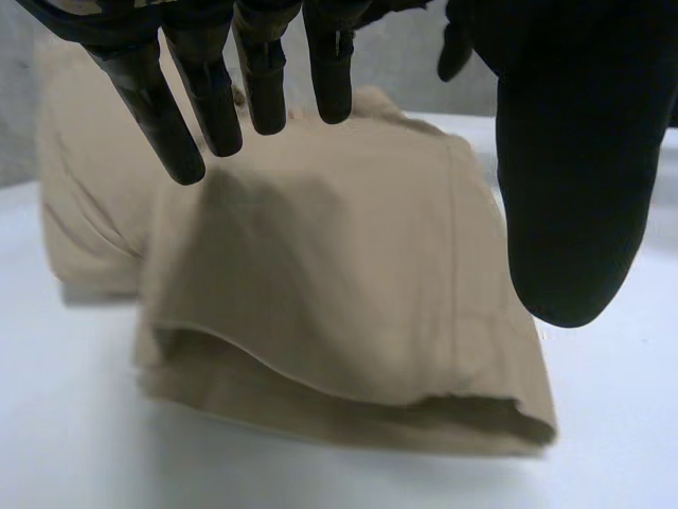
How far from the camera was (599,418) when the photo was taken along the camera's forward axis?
0.848ft

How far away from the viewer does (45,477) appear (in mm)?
222

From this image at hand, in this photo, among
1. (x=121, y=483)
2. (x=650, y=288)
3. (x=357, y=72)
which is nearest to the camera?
(x=121, y=483)

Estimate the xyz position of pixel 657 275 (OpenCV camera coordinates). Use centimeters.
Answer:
(28.6, 1.5, 37.2)

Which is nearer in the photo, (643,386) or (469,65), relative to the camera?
(643,386)

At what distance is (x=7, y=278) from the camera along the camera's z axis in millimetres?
364

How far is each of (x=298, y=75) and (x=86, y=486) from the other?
81.2cm

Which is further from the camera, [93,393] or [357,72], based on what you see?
[357,72]

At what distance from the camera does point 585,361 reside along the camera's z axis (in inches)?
11.74

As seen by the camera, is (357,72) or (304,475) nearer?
(304,475)

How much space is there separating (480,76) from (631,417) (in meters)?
1.248

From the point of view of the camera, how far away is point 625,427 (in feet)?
0.829

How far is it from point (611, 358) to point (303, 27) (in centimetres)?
80.6

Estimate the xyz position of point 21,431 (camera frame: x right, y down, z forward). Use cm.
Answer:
(-18.8, 10.2, 24.4)

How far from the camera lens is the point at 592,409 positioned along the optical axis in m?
0.264

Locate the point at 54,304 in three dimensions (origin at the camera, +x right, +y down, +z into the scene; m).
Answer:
(-0.234, 0.038, 0.338)

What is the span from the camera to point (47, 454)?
0.765 feet

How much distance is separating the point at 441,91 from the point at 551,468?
112.8 cm

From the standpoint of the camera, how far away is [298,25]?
2.710 feet

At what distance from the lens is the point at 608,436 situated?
24.8 cm

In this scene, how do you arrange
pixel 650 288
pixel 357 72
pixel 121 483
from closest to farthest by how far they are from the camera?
pixel 121 483 → pixel 650 288 → pixel 357 72

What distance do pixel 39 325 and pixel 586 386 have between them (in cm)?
40.1

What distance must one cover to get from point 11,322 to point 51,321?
0.095ft
